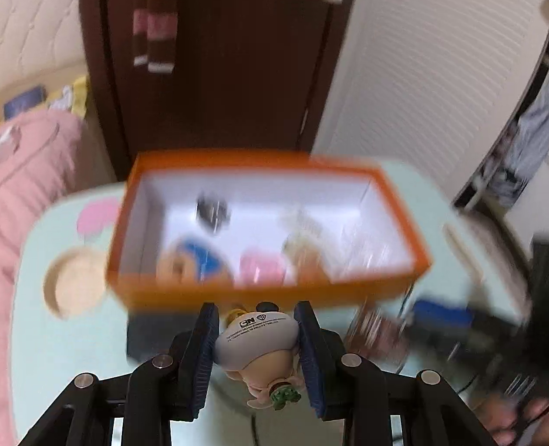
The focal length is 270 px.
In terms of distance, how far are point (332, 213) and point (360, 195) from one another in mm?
37

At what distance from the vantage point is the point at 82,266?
21.1 cm

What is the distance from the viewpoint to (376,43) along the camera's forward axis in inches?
26.03

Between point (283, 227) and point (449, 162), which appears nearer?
point (283, 227)

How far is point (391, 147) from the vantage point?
2.460 feet

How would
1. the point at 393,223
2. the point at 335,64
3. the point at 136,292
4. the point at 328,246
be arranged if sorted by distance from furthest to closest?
the point at 335,64, the point at 328,246, the point at 393,223, the point at 136,292

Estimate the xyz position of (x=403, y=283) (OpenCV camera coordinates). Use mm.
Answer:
(104, 46, 193)

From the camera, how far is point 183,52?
0.620m

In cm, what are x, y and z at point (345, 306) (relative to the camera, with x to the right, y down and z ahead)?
(6.1, 6.9, 21.2)

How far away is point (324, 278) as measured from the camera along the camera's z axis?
0.528 feet

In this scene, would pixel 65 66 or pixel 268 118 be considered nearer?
pixel 65 66

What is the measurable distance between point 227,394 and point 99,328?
0.117m

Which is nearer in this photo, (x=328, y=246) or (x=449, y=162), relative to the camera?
(x=328, y=246)

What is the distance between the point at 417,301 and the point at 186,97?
81.5 centimetres

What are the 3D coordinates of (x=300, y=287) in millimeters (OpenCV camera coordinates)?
(16, 39, 159)

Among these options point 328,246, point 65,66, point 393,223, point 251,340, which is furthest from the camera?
point 65,66

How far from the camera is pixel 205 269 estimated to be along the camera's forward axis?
19.4 cm

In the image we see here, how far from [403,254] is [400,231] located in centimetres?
2.1

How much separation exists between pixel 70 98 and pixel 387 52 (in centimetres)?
91.0

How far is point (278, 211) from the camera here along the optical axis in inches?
11.11

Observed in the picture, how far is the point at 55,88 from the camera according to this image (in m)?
0.509

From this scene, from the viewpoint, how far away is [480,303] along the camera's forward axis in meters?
0.250

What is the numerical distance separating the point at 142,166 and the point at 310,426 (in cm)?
25.2
